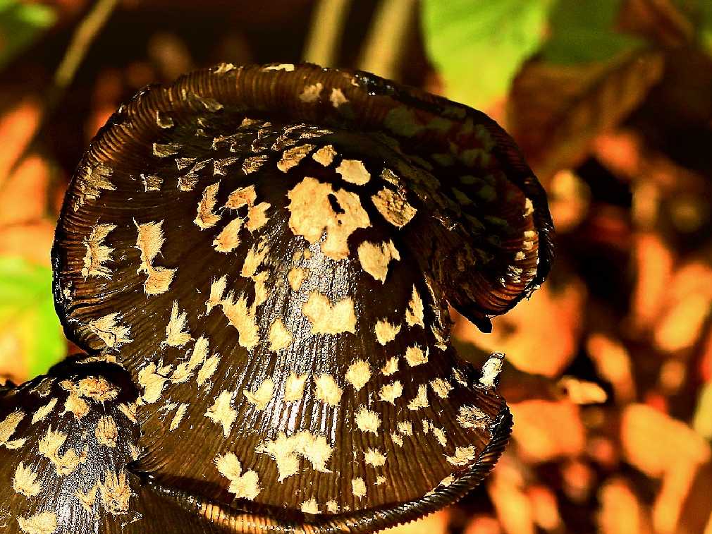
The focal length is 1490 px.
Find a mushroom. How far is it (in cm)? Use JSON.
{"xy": [300, 289], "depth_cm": 20.6}
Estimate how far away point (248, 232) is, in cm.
20.9
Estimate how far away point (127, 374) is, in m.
0.219
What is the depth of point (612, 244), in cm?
33.8
